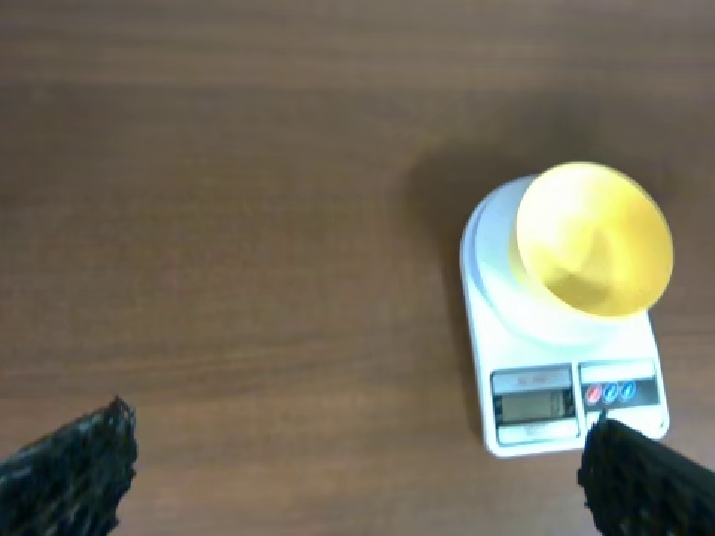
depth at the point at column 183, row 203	40.6 cm
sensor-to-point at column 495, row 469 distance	36.7 cm
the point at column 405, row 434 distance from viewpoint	36.9 cm
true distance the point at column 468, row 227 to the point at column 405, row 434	17.5 cm
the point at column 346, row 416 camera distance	36.8 cm
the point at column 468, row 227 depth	40.7 cm
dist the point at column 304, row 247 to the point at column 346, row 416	13.9 cm
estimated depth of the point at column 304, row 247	40.6 cm
